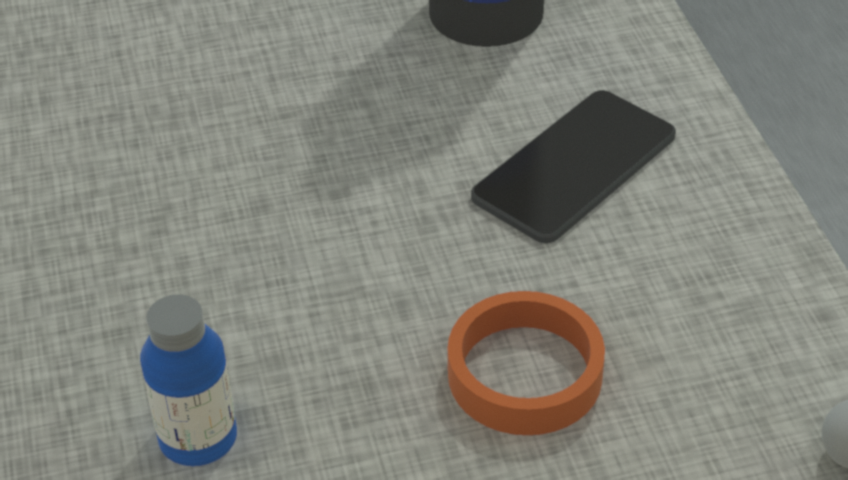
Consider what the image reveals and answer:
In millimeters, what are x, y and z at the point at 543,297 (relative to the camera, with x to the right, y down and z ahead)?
(73, 35, 955)

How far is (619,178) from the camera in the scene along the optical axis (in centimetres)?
105.3

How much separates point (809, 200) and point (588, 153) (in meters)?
1.097

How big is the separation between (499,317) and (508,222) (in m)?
0.094

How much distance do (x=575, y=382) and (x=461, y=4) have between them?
35.6 centimetres

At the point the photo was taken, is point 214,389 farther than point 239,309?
No

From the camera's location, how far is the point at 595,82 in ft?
3.735

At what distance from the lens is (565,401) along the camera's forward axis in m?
0.897

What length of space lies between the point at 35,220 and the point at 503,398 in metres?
0.354

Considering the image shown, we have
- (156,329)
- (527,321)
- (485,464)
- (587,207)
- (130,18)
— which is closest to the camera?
(156,329)

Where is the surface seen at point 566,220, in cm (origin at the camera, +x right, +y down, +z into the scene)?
(9.3, -1.3, 102.5)

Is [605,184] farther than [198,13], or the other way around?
[198,13]

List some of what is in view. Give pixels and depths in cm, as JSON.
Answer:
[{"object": "phone", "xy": [572, 166], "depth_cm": 106.2}]

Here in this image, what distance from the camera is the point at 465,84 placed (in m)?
1.139

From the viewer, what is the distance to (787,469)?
0.890 m

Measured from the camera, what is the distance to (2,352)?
964 mm

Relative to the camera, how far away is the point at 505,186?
1.049 meters

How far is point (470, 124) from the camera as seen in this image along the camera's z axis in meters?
1.108
